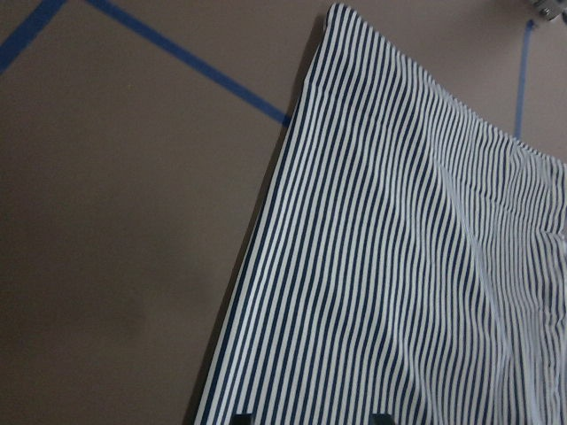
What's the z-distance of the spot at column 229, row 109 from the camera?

Approximately 0.268 m.

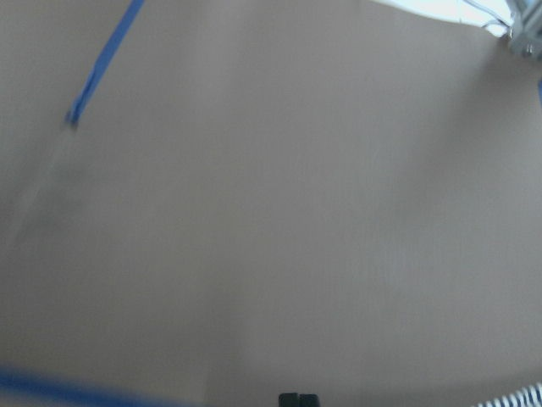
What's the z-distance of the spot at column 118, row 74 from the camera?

Approximately 0.294 m.

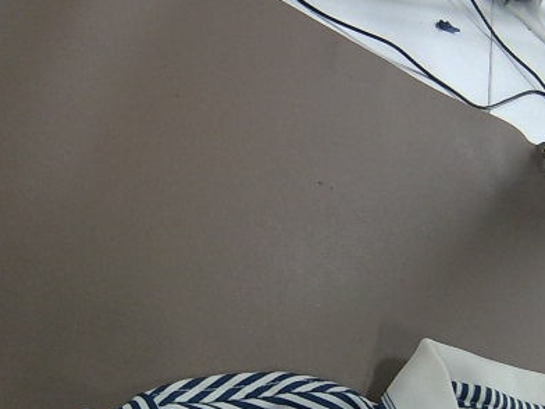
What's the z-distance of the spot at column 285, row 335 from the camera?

Approximately 0.304 m.

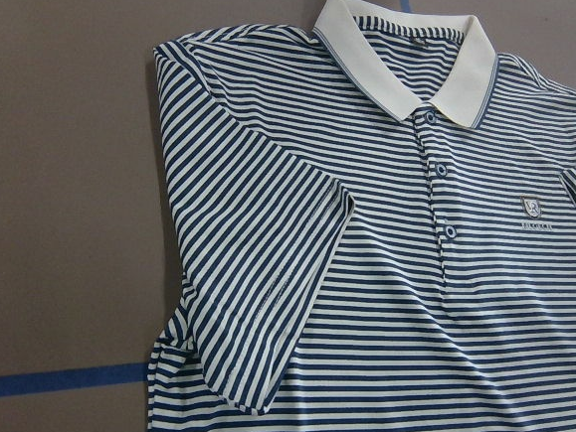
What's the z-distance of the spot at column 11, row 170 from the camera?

Approximately 0.268 m.

